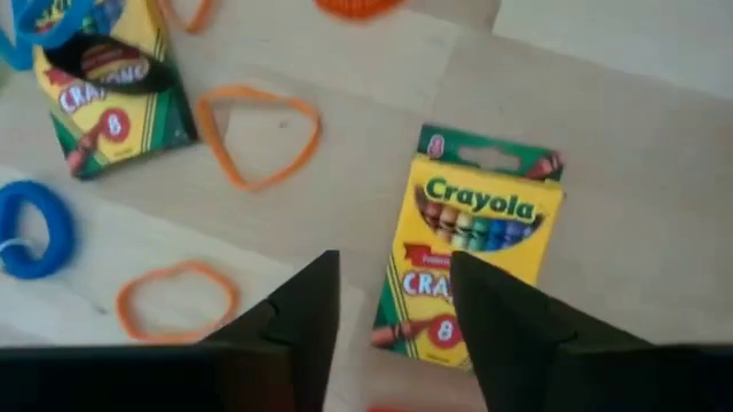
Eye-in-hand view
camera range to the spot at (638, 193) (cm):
17.5
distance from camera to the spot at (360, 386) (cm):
20.0
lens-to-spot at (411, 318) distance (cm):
19.0
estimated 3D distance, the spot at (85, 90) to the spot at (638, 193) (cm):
28.3
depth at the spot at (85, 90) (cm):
19.3
